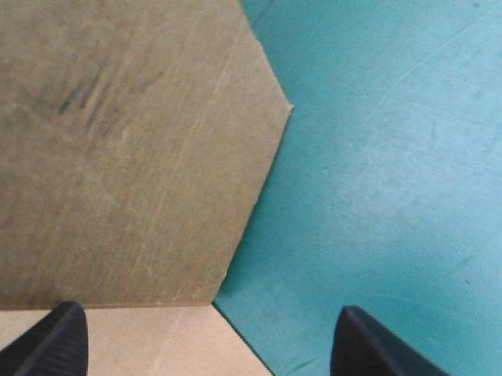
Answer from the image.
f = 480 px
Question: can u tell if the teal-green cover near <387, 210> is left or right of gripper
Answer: Right.

